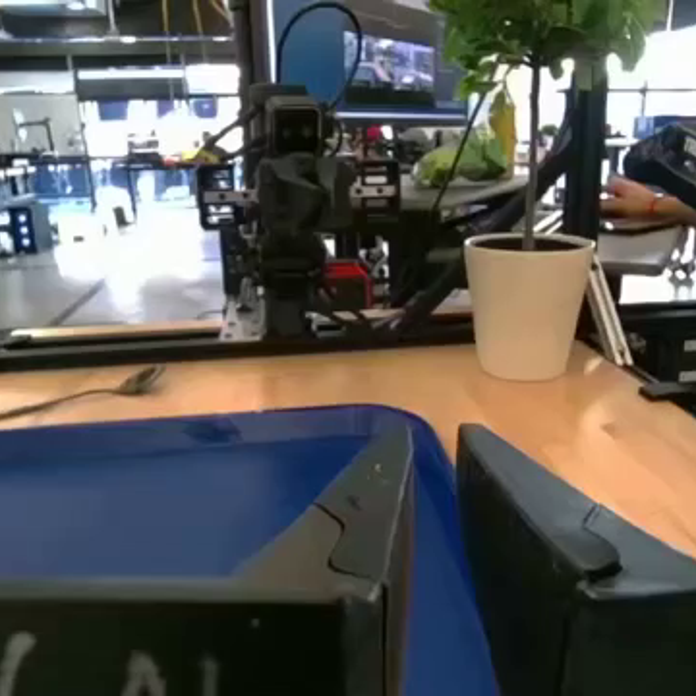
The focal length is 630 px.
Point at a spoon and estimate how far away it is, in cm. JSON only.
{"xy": [132, 387], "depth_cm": 64.3}
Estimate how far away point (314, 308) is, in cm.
77.7
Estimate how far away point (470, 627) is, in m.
0.322
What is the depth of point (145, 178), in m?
5.481
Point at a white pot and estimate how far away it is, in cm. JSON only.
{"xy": [528, 283], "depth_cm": 60.3}
